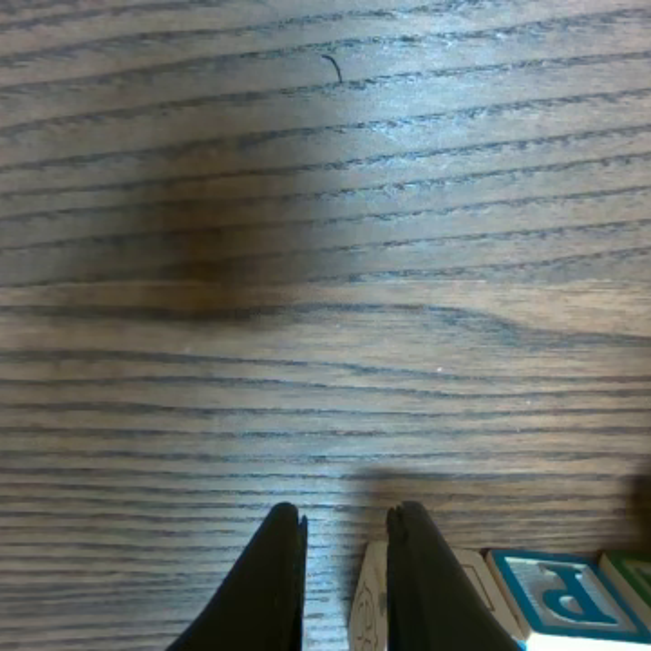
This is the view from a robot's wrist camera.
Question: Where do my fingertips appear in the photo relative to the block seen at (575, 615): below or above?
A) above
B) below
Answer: A

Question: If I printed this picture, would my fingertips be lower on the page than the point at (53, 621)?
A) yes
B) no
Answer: B

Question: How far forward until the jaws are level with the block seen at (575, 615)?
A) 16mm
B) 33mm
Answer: A

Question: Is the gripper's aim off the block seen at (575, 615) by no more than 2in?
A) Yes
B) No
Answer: B

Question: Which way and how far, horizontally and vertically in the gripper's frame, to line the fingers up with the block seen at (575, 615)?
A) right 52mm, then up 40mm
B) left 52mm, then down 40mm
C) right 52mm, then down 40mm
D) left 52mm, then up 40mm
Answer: C

